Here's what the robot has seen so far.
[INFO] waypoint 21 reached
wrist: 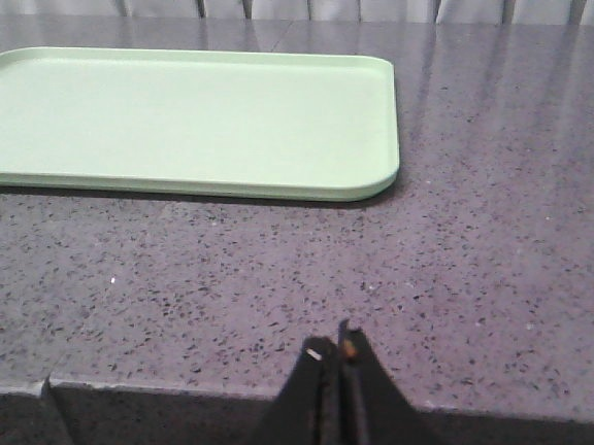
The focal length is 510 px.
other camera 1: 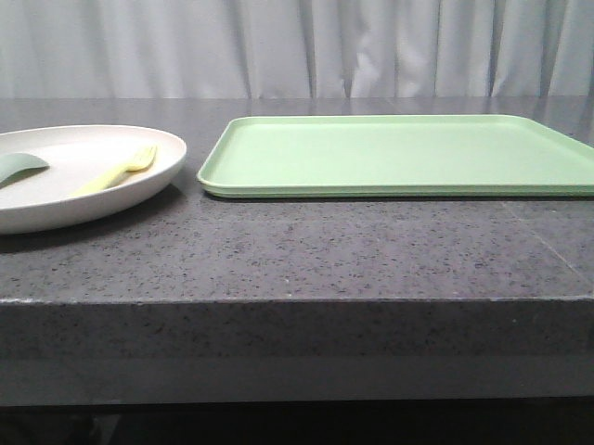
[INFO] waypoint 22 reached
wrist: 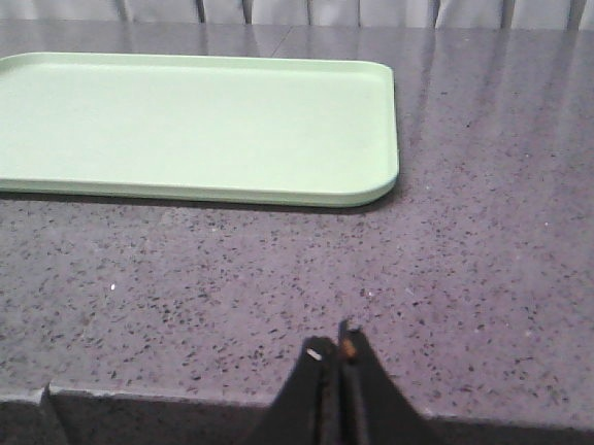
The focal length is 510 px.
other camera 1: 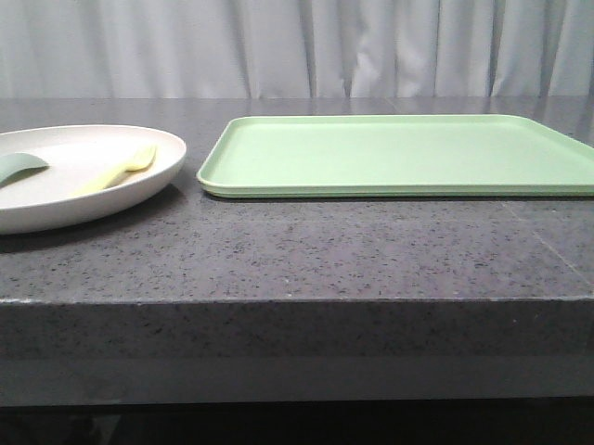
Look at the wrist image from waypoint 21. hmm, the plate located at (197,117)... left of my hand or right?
left
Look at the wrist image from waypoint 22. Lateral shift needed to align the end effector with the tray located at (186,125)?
11.0 cm to the left
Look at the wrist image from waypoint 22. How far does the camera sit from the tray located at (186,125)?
around 38.2 cm
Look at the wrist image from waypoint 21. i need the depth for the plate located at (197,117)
around 38.4 cm
